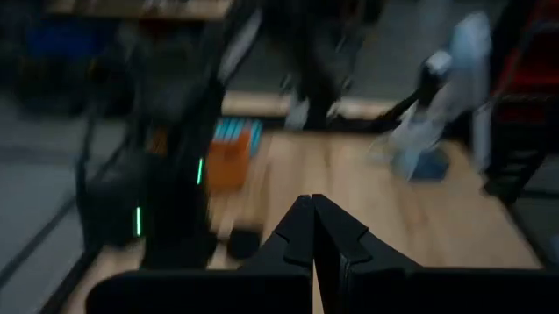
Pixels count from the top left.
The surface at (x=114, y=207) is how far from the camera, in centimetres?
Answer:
approx. 22.9 centimetres
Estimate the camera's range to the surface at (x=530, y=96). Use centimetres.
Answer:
approx. 121.5 centimetres
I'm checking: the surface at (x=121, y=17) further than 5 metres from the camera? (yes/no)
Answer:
no
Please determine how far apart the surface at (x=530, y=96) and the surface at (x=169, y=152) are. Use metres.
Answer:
approx. 1.545 metres
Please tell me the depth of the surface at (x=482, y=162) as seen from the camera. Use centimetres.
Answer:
approx. 62.4 centimetres
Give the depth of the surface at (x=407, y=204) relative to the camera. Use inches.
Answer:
approx. 21.8 inches
